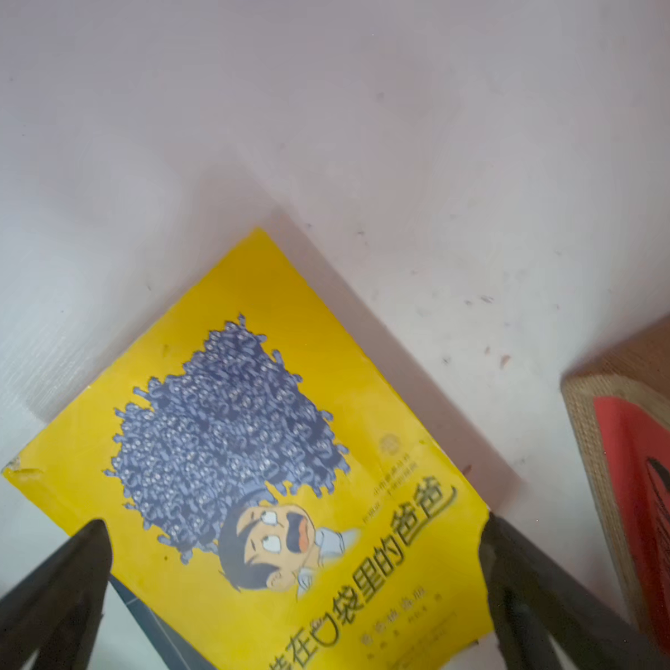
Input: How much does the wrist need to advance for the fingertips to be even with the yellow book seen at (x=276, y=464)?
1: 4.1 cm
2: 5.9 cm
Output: 2: 5.9 cm
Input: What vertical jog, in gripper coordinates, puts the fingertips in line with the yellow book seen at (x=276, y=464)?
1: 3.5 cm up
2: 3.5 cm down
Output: 2: 3.5 cm down
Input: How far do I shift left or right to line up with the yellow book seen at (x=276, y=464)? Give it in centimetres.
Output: 0.6 cm left
